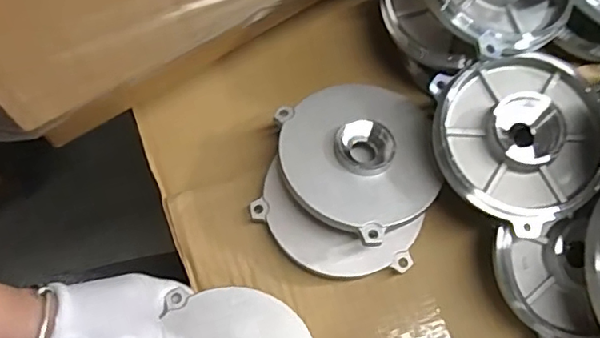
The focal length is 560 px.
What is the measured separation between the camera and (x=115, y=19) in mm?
310

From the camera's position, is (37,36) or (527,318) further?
(527,318)

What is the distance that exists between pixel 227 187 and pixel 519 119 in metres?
0.21

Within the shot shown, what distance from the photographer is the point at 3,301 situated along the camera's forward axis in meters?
0.31

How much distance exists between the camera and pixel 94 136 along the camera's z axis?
1150 millimetres

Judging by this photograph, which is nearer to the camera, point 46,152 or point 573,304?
point 573,304

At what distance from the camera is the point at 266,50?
1.514 feet

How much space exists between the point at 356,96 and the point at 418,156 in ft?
0.20

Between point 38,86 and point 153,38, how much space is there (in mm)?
65

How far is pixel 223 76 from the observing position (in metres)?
0.45

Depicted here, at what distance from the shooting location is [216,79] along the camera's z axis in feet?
1.47

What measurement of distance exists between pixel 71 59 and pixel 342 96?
0.17 m

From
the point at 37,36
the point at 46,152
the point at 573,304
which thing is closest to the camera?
the point at 37,36

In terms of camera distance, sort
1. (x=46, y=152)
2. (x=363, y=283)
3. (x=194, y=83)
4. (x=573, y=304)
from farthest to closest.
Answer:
(x=46, y=152)
(x=194, y=83)
(x=363, y=283)
(x=573, y=304)

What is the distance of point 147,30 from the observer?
12.74 inches

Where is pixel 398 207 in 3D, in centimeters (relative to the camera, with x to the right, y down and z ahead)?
(6.4, 2.5, 36.1)

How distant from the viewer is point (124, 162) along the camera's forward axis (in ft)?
3.88

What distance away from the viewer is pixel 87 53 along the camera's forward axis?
0.31 m

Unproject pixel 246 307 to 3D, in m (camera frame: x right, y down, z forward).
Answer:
(-0.035, 0.092, 0.375)

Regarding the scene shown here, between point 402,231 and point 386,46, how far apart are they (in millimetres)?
172

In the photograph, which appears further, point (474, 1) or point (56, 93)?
point (474, 1)

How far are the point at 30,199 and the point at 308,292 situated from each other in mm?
918

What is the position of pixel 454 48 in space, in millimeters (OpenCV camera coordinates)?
(107, -84, 386)
